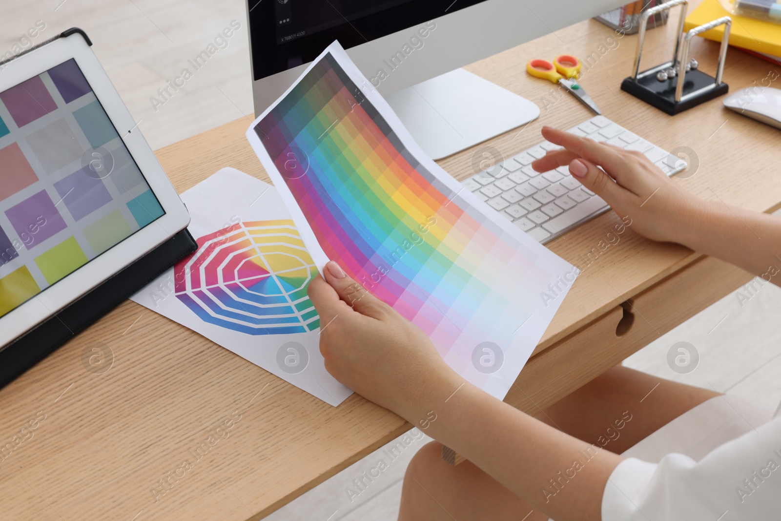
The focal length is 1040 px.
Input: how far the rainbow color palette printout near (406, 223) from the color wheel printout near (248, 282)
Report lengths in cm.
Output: 14 cm
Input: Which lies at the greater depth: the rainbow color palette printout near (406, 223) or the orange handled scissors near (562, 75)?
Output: the orange handled scissors
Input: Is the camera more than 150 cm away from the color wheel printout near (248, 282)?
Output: nope
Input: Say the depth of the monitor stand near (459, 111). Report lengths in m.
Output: 1.05 m
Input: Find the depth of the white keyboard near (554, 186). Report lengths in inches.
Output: 38 in
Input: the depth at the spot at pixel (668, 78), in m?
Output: 1.09 m
